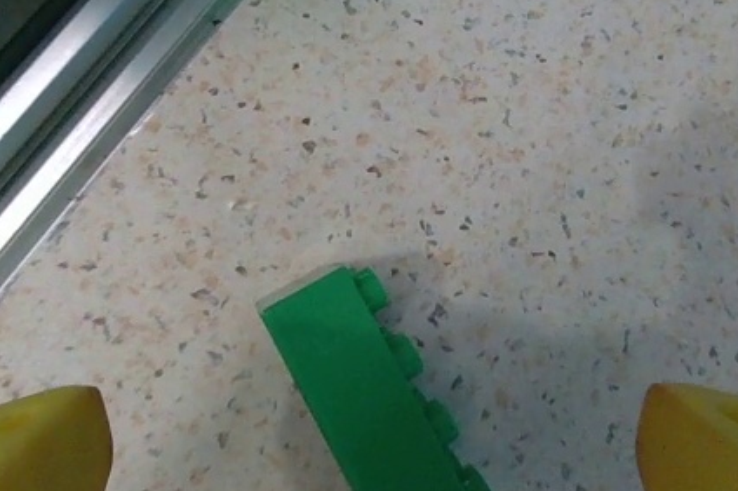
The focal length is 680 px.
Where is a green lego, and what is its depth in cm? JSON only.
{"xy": [389, 437], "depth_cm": 14.3}
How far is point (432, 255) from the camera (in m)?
0.174
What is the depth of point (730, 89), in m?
0.200
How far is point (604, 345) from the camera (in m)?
0.180
